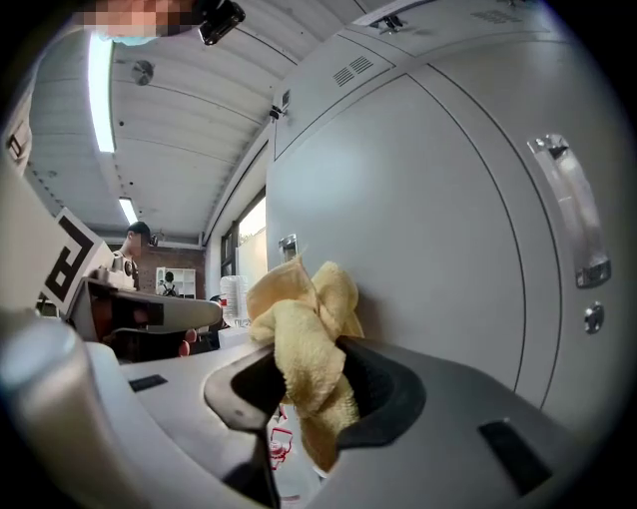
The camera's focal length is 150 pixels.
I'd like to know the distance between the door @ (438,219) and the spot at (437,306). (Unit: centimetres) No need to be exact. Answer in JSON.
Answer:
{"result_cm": 6}
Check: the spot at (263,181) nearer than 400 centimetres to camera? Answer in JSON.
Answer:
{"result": true}
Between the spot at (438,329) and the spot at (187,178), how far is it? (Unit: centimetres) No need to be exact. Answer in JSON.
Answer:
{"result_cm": 278}
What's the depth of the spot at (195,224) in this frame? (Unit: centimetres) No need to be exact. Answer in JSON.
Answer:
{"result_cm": 283}
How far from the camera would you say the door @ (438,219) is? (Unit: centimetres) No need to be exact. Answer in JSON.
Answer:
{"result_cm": 9}
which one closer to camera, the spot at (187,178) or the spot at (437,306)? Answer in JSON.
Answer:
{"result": "spot at (437,306)"}
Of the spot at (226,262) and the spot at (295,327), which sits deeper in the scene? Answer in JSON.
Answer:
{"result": "spot at (226,262)"}
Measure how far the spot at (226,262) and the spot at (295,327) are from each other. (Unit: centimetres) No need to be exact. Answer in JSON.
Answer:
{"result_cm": 338}
